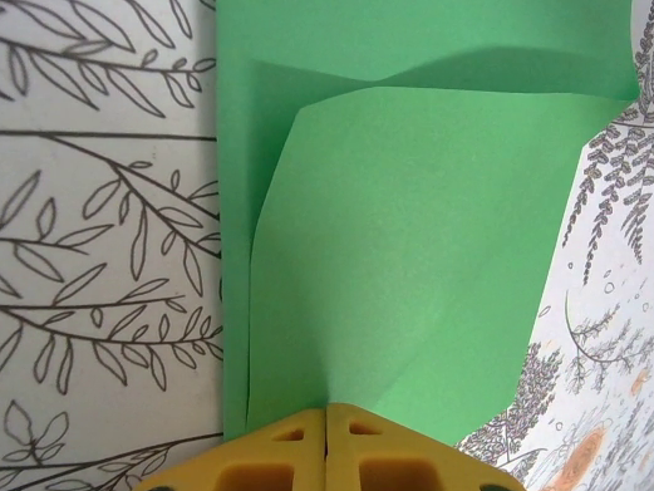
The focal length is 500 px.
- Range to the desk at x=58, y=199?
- 2.0 in
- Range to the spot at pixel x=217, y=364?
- 2.9 in
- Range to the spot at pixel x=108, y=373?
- 2.5 in
